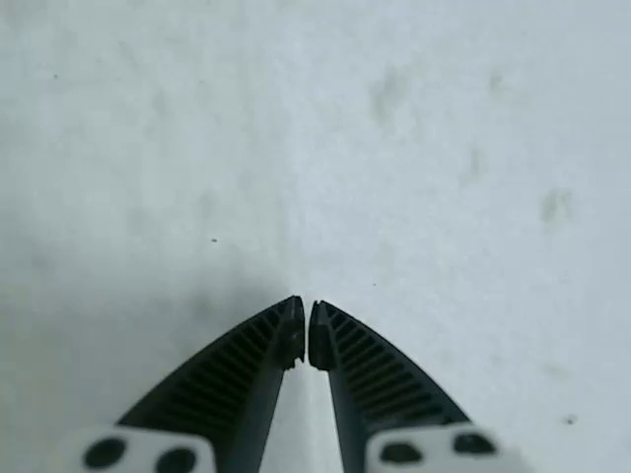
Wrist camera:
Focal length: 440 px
The z-distance from the camera to the spot at x=557, y=258 is 168 millimeters.
Looking through the camera, the spot at x=554, y=331 is about 165 millimeters away.
Ranking the spot at x=408, y=103 and the spot at x=69, y=83 by depth, the farther comes out as the spot at x=408, y=103.
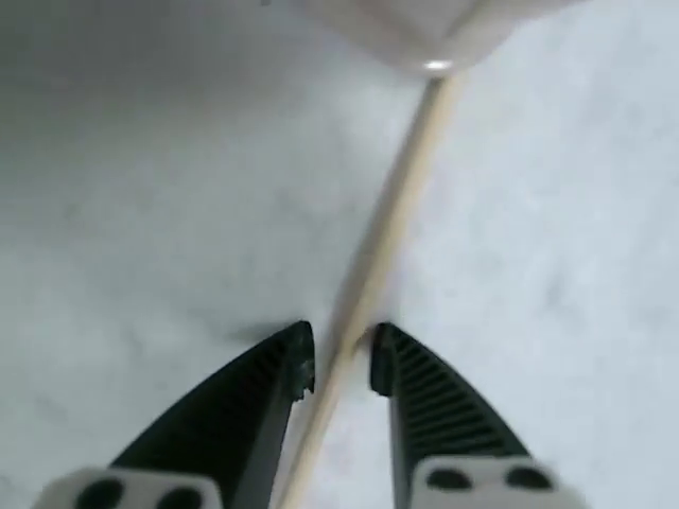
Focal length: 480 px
The z-distance from the camera to the spot at x=272, y=239 is 115 millimeters.
Looking through the camera, the spot at x=251, y=62 is about 101 millimeters away.
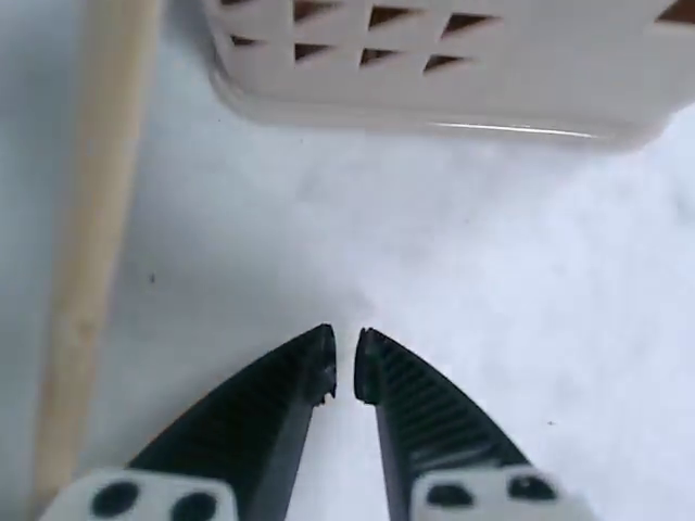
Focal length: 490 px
The z-distance from the camera to the spot at x=589, y=255 is 148 millimeters.
Looking through the camera, the spot at x=596, y=244 is about 148 millimeters away.
